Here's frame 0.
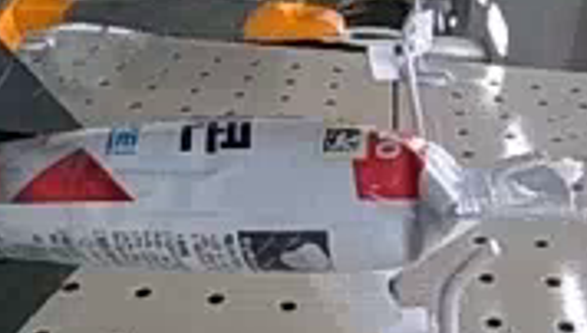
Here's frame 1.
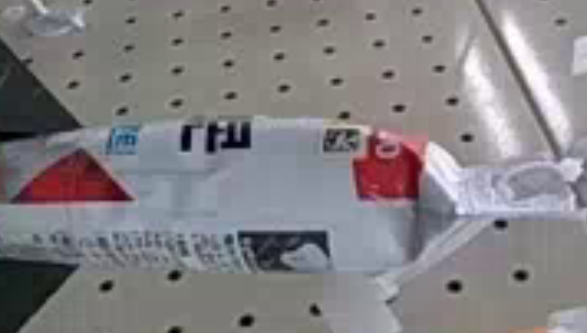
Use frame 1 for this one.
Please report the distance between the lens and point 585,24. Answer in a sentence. Point 585,24 sits about 41 cm away.
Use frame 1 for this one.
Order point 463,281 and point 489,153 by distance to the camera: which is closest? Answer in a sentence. Point 463,281 is nearer.
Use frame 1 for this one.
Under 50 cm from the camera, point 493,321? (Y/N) Y.
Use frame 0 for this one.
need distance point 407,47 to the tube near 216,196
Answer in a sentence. That's roughly 22 cm.
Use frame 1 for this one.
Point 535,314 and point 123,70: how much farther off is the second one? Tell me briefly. 14 cm.
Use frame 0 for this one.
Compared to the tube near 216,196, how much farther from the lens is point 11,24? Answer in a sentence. Depth difference is 21 cm.
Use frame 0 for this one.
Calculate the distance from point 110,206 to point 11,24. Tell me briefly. About 23 cm apart.
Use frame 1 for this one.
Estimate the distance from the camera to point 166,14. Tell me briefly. Looks like 46 cm.
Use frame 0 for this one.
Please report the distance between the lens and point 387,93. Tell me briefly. 48 cm, roughly.
